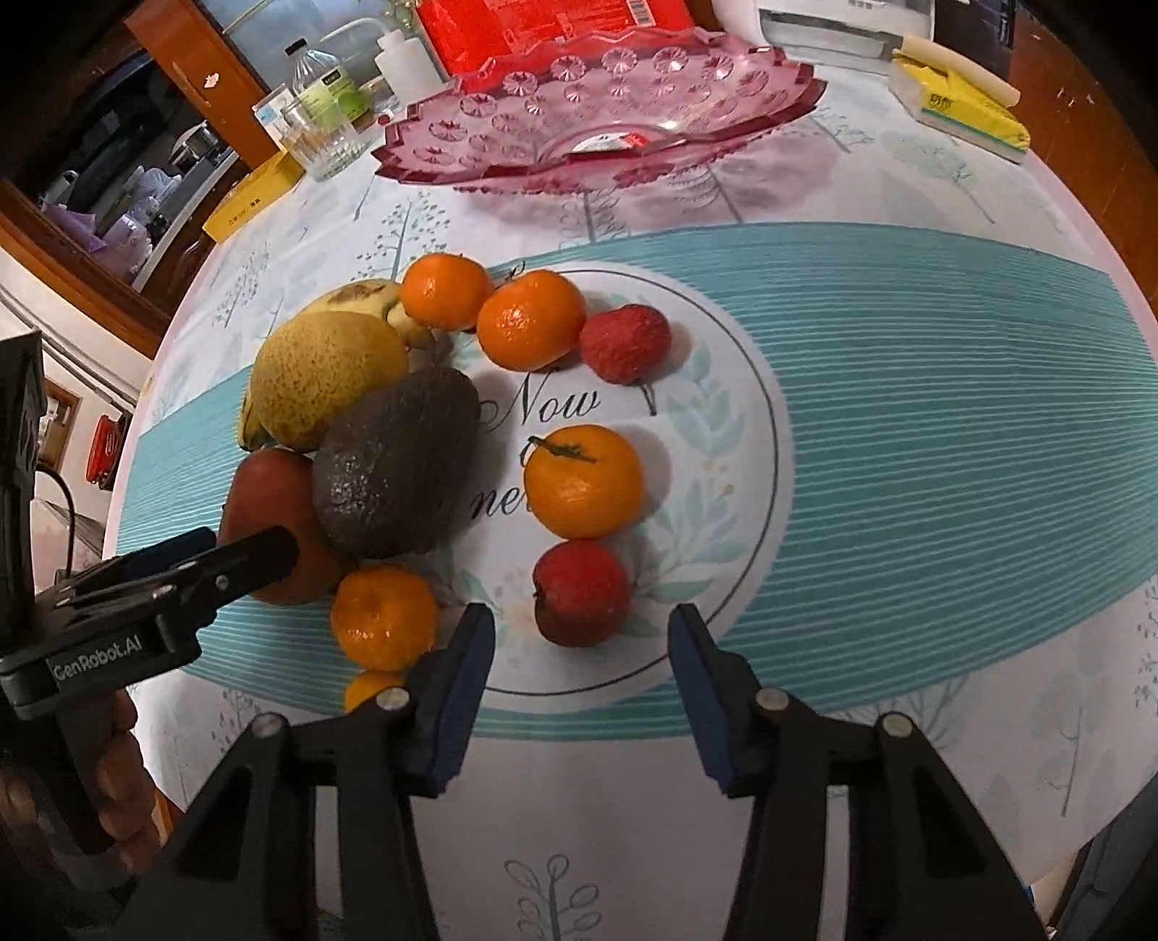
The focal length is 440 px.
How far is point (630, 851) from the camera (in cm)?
12.2
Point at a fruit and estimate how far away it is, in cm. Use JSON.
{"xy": [585, 472], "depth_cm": 13.3}
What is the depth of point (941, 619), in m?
0.119
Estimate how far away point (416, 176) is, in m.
0.158
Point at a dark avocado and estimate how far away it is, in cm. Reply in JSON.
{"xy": [391, 462], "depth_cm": 13.9}
